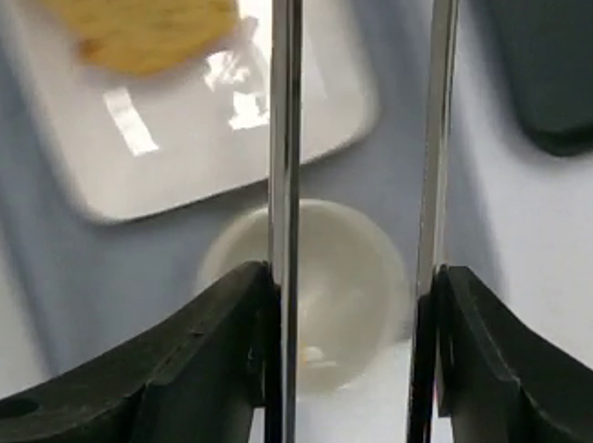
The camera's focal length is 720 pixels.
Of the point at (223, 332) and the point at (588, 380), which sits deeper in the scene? The point at (223, 332)
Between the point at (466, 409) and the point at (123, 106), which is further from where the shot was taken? The point at (123, 106)
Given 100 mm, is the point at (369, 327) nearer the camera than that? No
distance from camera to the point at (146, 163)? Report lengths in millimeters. Roughly 353 mm
